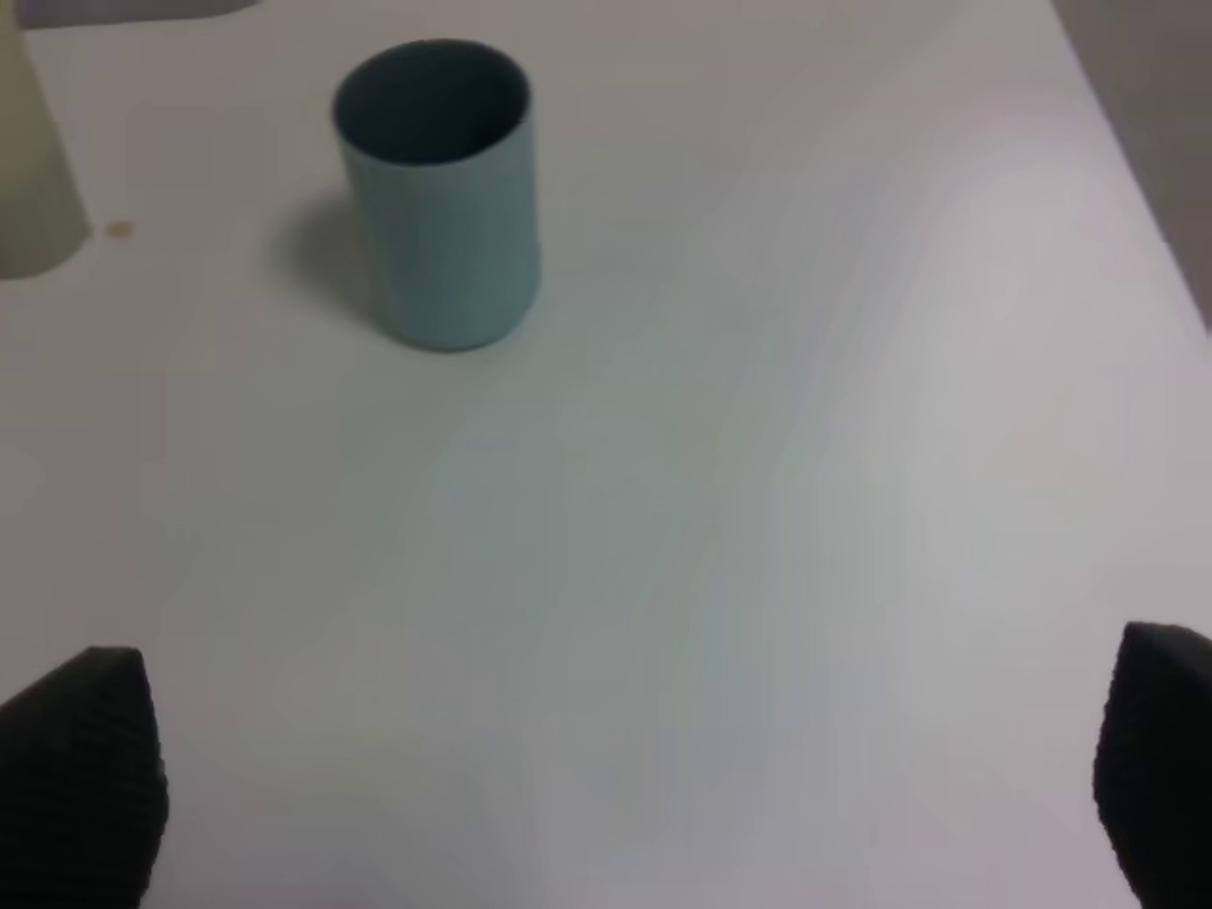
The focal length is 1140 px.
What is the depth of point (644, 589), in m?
0.386
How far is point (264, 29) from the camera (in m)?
0.597
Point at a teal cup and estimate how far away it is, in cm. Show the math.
Pixel: (440, 190)
Opposite edges: (416, 42), (491, 342)
Span in pixels = √((491 - 416)² + (342 - 42)²) = 309 px
Physical span ≈ 11.3 cm
Depth = focal length × physical span / span in pixels = 1140 × 11.3 / 309 = 41.7 cm
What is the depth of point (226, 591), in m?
0.389
